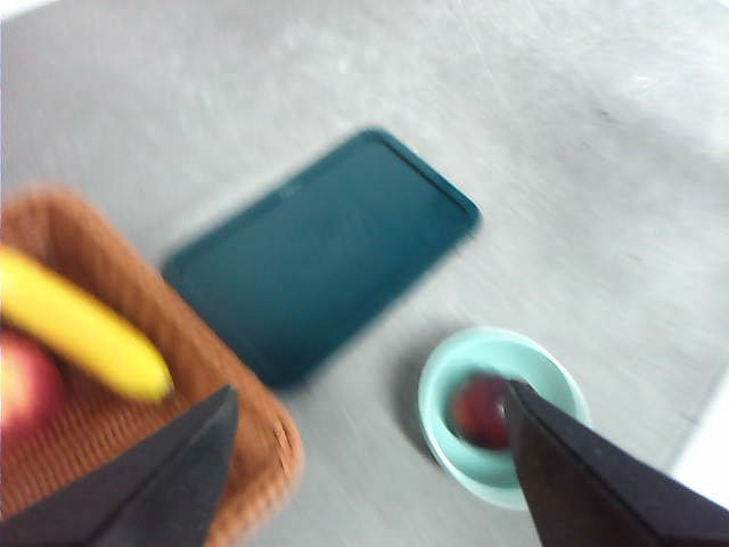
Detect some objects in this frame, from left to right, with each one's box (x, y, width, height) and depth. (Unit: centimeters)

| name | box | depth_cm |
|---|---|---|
| brown basket | [0, 190, 303, 357] | 39.2 |
| yellow banana | [0, 245, 173, 156] | 34.9 |
| red apple | [0, 328, 65, 116] | 31.4 |
| dark green tray | [164, 130, 316, 256] | 44.8 |
| light blue bowl | [418, 327, 173, 182] | 39.1 |
| red apple | [451, 374, 58, 76] | 37.1 |

